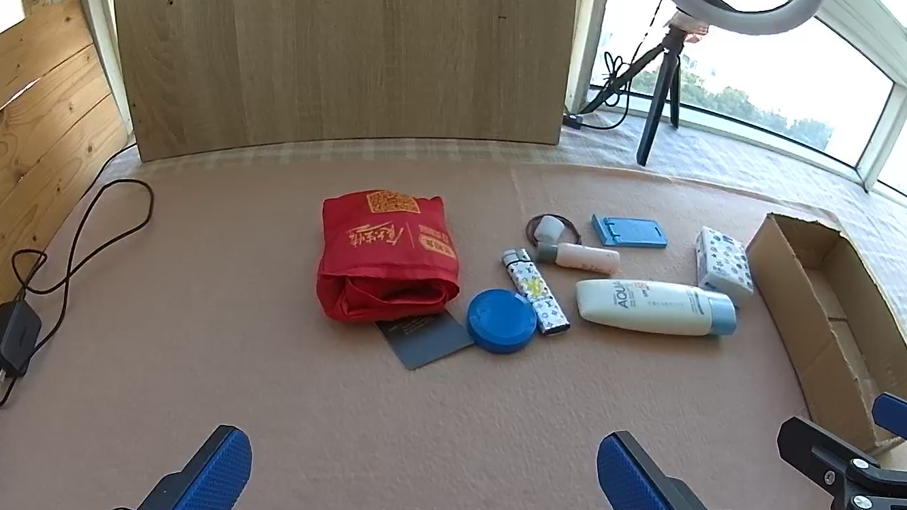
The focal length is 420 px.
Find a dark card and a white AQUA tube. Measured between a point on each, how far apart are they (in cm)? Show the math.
Dark card: pixel (421, 341), depth ≈ 28.9 cm
White AQUA tube: pixel (655, 307), depth ≈ 28.2 cm
Offset in the image plane ≈ 17.8 cm
Depth offset = 28.9 - 28.2 = 0.7 cm
Straight-line distance = √(offset in the image plane² + depth offset²) = √(17.8² + 0.7²) = 17.8 cm
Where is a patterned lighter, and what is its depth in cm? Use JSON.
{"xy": [519, 264], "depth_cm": 32.5}
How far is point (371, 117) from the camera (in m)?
0.45
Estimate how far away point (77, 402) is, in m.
0.24
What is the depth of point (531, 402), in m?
0.26
